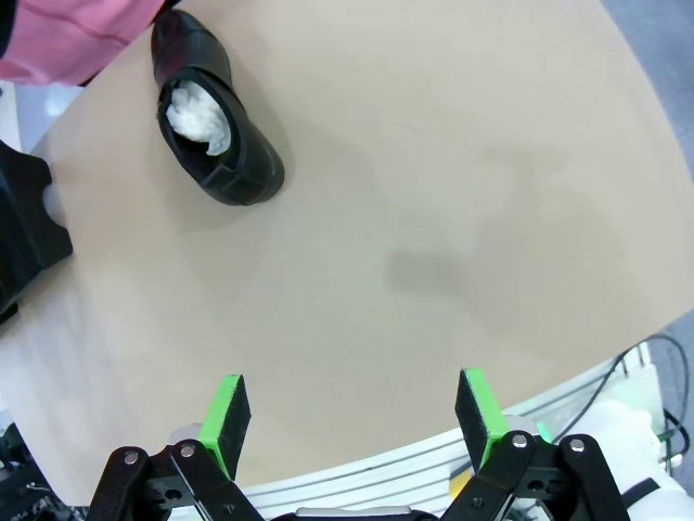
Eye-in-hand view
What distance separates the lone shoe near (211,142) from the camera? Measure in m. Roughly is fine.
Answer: 0.36
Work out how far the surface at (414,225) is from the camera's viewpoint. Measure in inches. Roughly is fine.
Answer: 14
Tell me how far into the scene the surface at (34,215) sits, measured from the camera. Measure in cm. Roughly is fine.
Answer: 41
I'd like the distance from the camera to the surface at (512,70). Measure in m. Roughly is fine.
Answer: 0.32
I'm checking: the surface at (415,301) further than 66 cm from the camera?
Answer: No
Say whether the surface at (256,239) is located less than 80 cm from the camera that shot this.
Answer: Yes
